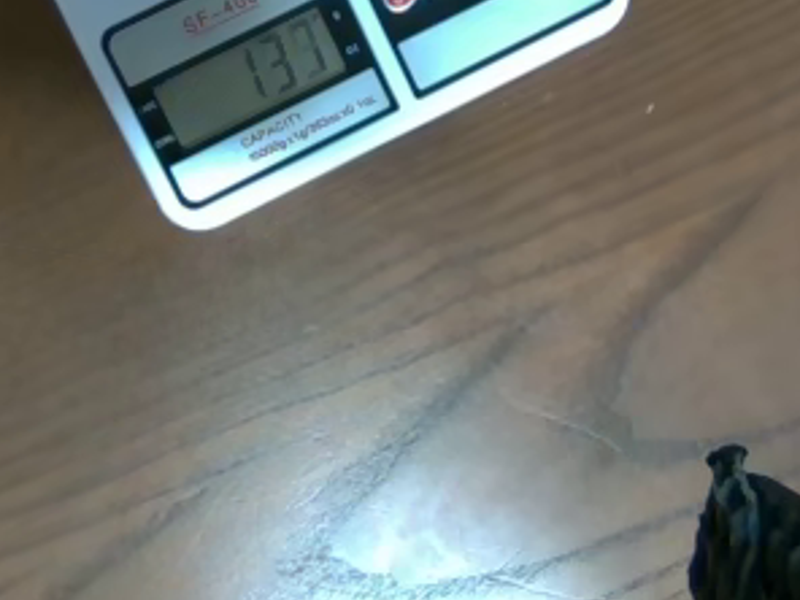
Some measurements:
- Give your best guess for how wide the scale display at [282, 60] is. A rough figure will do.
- 2 centimeters
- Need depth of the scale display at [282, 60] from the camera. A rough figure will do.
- 25 centimeters
